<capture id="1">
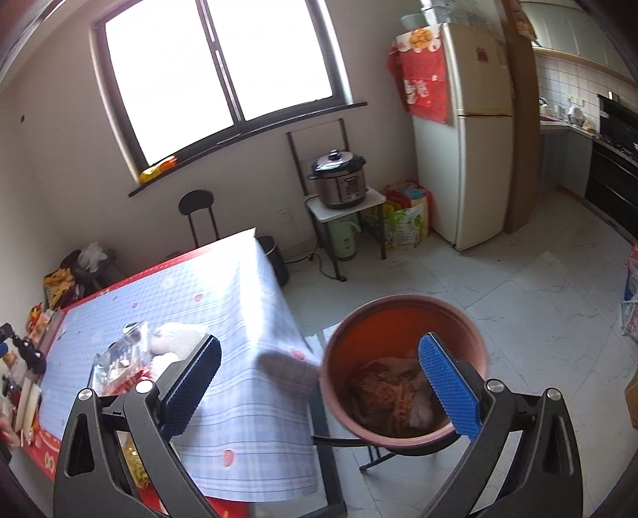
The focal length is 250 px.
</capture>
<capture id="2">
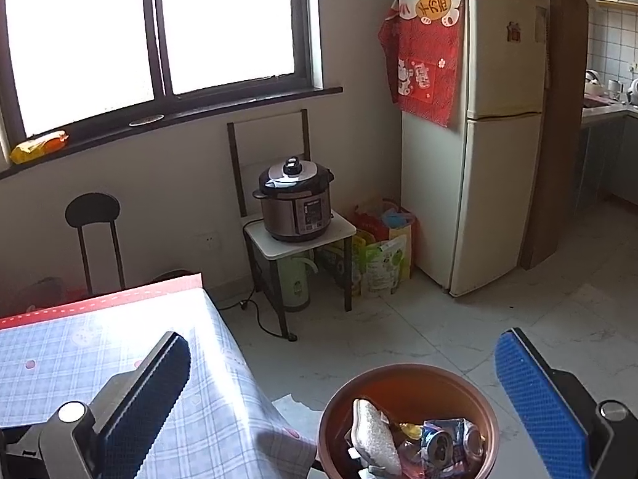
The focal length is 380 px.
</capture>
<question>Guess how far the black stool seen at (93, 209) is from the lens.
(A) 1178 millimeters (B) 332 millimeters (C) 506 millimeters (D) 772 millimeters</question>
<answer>A</answer>
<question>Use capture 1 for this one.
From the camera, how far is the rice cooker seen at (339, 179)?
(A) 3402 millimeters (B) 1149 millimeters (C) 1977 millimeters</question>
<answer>B</answer>
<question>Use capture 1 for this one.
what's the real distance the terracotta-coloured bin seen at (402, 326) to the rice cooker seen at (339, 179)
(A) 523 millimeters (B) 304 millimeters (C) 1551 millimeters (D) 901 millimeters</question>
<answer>D</answer>
